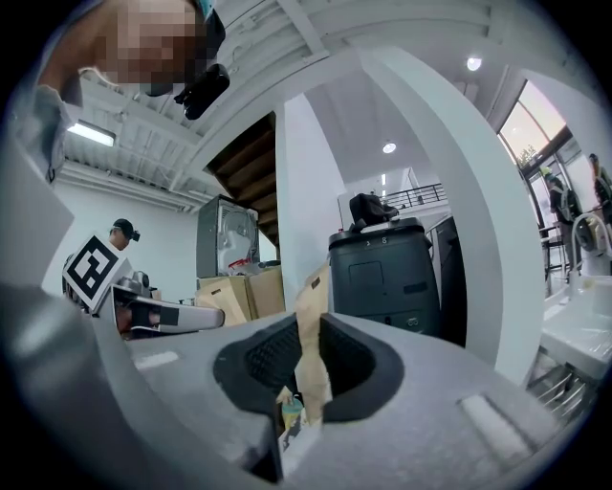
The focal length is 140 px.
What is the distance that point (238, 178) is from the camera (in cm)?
192.7

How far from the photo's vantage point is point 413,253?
1.945 ft

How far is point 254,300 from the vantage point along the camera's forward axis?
1.936ft

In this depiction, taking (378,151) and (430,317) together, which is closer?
(430,317)

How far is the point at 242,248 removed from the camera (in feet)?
4.732

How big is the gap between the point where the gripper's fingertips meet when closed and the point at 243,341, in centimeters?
5.3

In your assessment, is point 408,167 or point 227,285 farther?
point 408,167

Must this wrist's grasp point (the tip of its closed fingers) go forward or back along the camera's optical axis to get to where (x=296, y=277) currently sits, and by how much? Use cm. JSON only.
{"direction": "forward", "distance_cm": 63.2}

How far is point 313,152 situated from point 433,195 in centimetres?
563.2

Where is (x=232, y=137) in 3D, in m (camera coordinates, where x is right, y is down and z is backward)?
(-0.863, -1.151, -1.304)

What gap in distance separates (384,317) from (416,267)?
0.274 metres

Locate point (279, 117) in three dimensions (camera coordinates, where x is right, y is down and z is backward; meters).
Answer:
(-0.263, -1.069, -1.020)

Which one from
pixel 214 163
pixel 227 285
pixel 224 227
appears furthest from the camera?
pixel 214 163

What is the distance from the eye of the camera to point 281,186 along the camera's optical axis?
2.846 ft

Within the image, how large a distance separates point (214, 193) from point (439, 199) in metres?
7.020

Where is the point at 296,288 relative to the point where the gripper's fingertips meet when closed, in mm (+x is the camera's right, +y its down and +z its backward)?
(-60, 197, -616)

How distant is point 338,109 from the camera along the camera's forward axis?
3516 mm

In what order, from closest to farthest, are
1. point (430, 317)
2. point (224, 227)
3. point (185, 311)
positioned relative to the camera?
1. point (185, 311)
2. point (430, 317)
3. point (224, 227)

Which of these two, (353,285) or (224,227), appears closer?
(353,285)

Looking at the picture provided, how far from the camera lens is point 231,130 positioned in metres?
1.218

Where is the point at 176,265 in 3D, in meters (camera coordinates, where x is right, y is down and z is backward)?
(-2.458, 0.467, -2.084)

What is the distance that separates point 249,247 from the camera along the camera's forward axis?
1528 millimetres

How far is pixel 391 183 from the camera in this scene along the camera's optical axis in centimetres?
557.2

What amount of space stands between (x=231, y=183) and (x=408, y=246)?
236.5 centimetres

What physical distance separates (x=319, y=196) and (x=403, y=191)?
17.689 ft

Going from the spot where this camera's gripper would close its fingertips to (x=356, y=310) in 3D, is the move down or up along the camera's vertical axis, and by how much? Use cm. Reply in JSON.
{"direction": "down", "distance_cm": 29.4}

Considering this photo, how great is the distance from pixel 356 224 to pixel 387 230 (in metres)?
0.167
